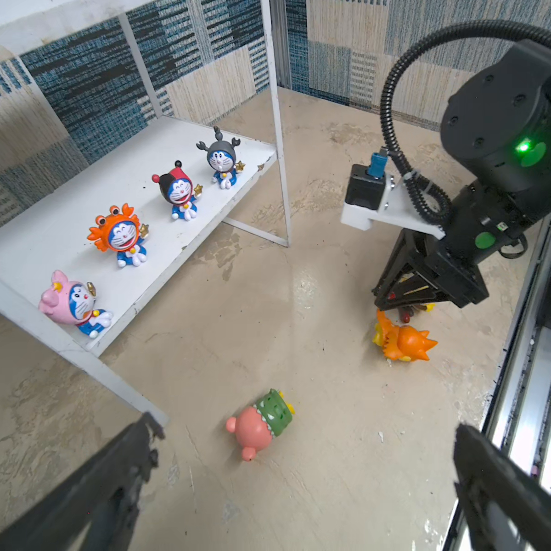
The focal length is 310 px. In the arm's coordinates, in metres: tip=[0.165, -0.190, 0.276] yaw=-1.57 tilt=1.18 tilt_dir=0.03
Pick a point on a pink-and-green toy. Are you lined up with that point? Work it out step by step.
Pink-and-green toy: at (261, 423)
Going straight down, the gripper lands at: (321, 515)
Gap right in the picture ≈ -0.056 m
Gap up in the picture ≈ 0.068 m
Picture right, in the arm's axes = (cos(yaw), sin(yaw)) = (cos(-1.57), sin(-1.57)) = (0.001, -1.000)
Picture up, in the arm's axes = (-sin(yaw), cos(yaw)) = (1.000, 0.001)
Move = gap right × picture right + gap up × picture up = -0.056 × (0.001, -1.000) + 0.068 × (1.000, 0.001) = (0.068, 0.056) m
Target = tip + move = (0.165, -0.190) + (0.068, 0.056) = (0.233, -0.134) m
Length of the move = √(0.068² + 0.056²) = 0.088 m
Lined up (within 0.02 m)? 0.088 ≥ 0.02, so no
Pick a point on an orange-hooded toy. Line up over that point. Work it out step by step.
Orange-hooded toy: at (402, 340)
Going straight down, the gripper lands at: (321, 515)
Gap right in the picture ≈ 0.102 m
Gap up in the picture ≈ 0.148 m
Picture right, in the arm's axes = (cos(yaw), sin(yaw)) = (cos(-1.57), sin(-1.57)) = (0.001, -1.000)
Picture up, in the arm's axes = (-sin(yaw), cos(yaw)) = (1.000, 0.001)
Move = gap right × picture right + gap up × picture up = 0.102 × (0.001, -1.000) + 0.148 × (1.000, 0.001) = (0.148, -0.102) m
Target = tip + move = (0.165, -0.190) + (0.148, -0.102) = (0.313, -0.292) m
Length of the move = √(0.148² + (-0.102)²) = 0.180 m
Lined up to begin with (within 0.02 m)? 0.180 ≥ 0.02, so no
